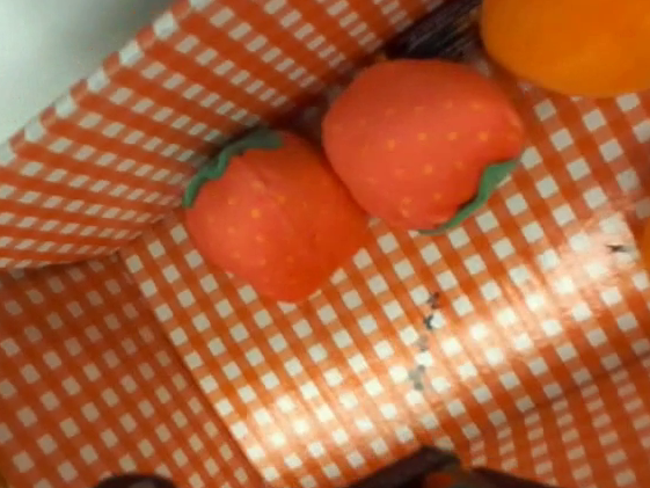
1. How wide does the red strawberry-like fruit at [422, 126] measure (centimetres)? A rough figure will do. Write numbers in words.
Five centimetres.
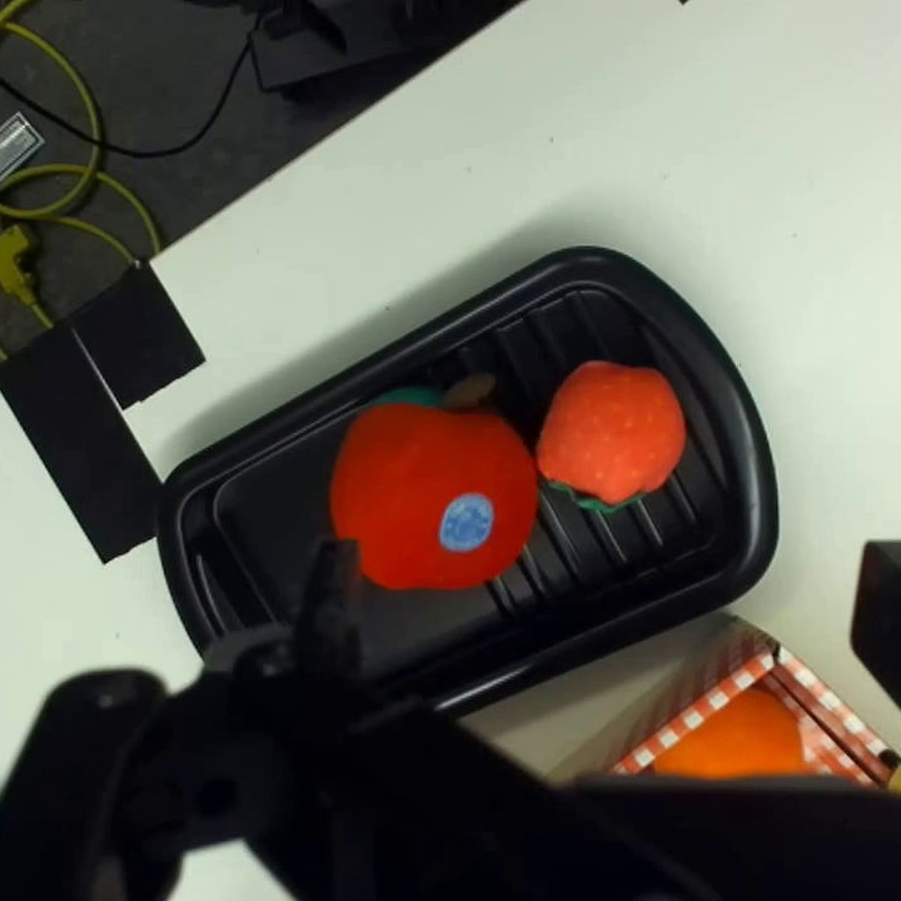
2. How wide does the red fruit at [608, 452] measure (centimetres)? A rough figure will do. Write numbers in words.
Five centimetres.
